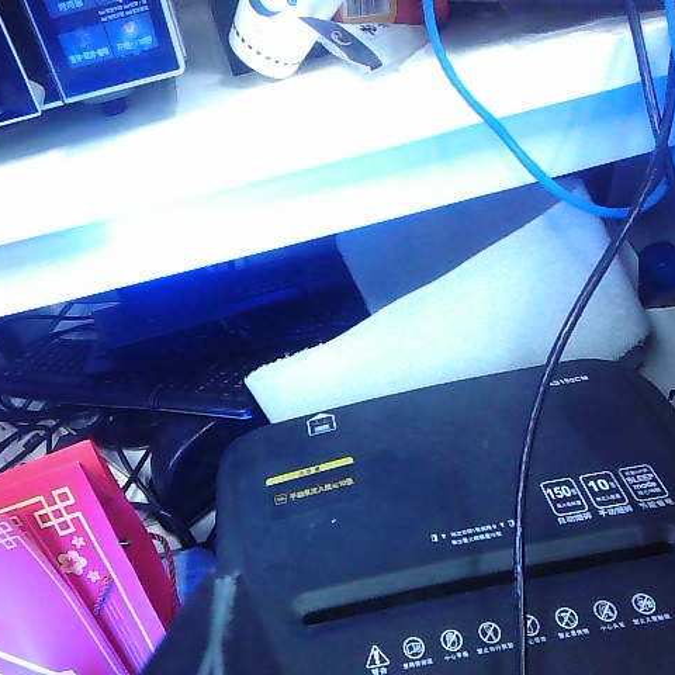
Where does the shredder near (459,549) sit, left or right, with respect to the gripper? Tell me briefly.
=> Right!
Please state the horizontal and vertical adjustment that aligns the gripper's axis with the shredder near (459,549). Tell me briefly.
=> Move 11.4 cm right and 23.9 cm down.
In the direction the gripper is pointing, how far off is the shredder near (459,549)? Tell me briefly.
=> Still 21.0 cm.
